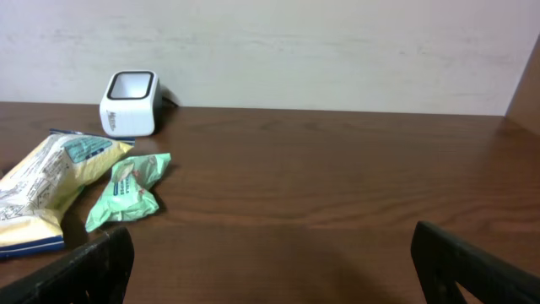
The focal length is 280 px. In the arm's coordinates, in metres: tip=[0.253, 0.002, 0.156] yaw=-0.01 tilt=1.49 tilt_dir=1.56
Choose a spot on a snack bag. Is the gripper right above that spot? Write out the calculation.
Snack bag: pixel (126, 203)
Spot straight below the gripper: below the picture
Error right in the picture ~ -0.155 m
Error up in the picture ~ 0.169 m
Picture right, in the arm's axes = (cos(yaw), sin(yaw)) = (cos(-0.01), sin(-0.01)) = (1.000, -0.010)
Picture up, in the arm's axes = (-sin(yaw), cos(yaw)) = (0.010, 1.000)
Move = error right * picture right + error up * picture up = -0.155 * (1.000, -0.010) + 0.169 * (0.010, 1.000) = (-0.153, 0.171) m
Target = tip + move = (0.253, 0.002) + (-0.153, 0.171) = (0.100, 0.173) m
Distance to move = sqrt((-0.153)**2 + 0.171**2) = 0.229 m
Lined up (within 0.02 m)? 0.229 >= 0.02, so no
